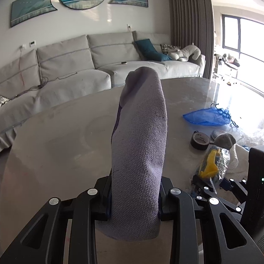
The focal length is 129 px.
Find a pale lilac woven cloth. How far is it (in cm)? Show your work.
Position in the image: (140, 133)
Edges: (111, 149), (164, 159)
Span in the image = sqrt((164 - 111)^2 + (159 - 149)^2) = 54 px
Real span ≈ 3.7 cm
Distance = focal length * real span / span in the image = 129 * 3.7 / 54 = 8.8 cm
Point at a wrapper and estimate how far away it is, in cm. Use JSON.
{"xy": [214, 162], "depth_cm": 18.0}
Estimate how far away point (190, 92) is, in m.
0.554
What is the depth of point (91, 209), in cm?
6.3
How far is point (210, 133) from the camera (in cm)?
31.4
